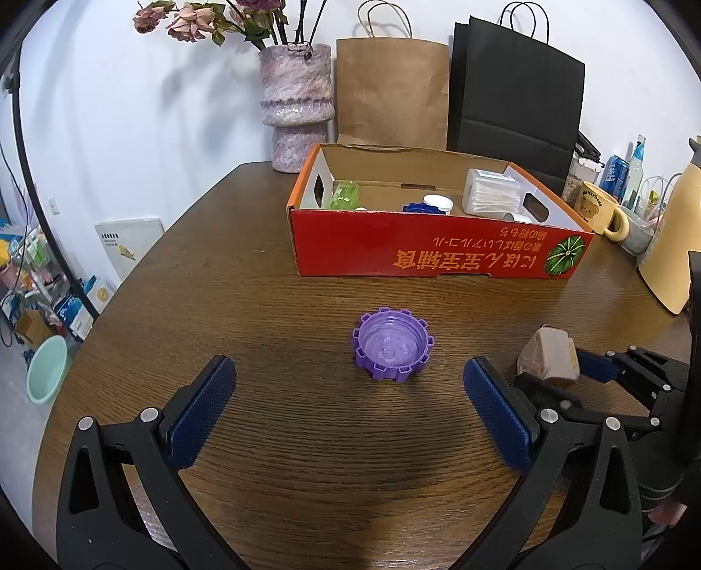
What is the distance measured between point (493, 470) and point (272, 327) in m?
0.189

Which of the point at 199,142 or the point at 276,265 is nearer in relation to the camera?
the point at 276,265

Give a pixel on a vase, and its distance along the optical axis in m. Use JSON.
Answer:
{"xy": [296, 105], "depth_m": 0.362}

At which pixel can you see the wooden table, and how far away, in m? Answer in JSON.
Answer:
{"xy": [272, 307], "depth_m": 0.218}

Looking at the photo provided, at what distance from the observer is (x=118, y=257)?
77.1 centimetres

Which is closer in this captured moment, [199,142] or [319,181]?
[319,181]

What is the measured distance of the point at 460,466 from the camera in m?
0.122

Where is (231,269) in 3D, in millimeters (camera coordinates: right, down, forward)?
(-118, -8, 254)

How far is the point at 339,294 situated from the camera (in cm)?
23.1

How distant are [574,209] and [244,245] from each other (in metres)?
0.602

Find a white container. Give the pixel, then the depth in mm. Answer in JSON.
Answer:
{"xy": [491, 193], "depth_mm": 318}

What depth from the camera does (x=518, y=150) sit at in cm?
37.2

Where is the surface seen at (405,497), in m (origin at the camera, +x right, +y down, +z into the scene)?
(0.032, 0.122, 0.111)

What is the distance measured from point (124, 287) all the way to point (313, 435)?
0.870ft

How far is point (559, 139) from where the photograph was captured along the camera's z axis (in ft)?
1.098

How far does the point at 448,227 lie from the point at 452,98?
0.339 metres

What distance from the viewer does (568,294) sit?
9.14 inches

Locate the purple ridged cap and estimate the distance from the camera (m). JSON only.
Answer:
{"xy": [391, 344], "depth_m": 0.173}

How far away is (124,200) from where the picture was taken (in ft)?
2.021

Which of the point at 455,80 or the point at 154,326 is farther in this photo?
the point at 455,80

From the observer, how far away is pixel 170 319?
0.202 meters
